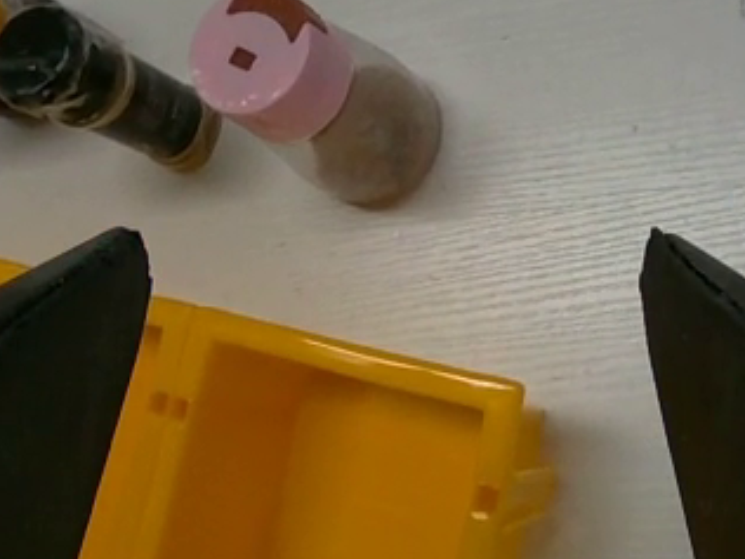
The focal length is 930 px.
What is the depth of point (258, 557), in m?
0.363
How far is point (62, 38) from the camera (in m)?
0.340
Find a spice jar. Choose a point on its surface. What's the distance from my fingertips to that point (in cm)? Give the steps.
Where the fingertips would meet: at (392, 253), depth ≈ 14.9 cm
Spice jar: at (350, 119), depth ≈ 33.3 cm
Ahead = object depth − fingertip depth = 33.3 − 14.9 = 18.4 cm
Right of the fingertips ≈ -2.3 cm
Down from the fingertips ≈ -2.8 cm
Distance = √(ahead² + right² + down²) = √(18.4² + (-2.3)² + (-2.8)²) = 18.8 cm
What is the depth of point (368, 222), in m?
0.394
